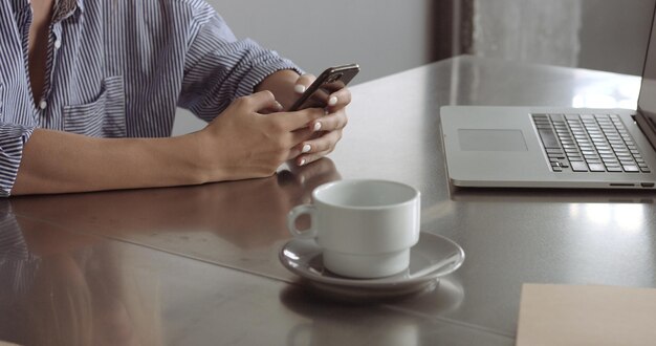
The camera sees the white coffee cup at a depth of 1.2 m.
Comparing the white saucer with the smartphone, the object at greater depth is the smartphone.
The real-world distance between the smartphone at pixel (326,86) and the white saucer at pixel (396,285) is approximately 0.5 m.
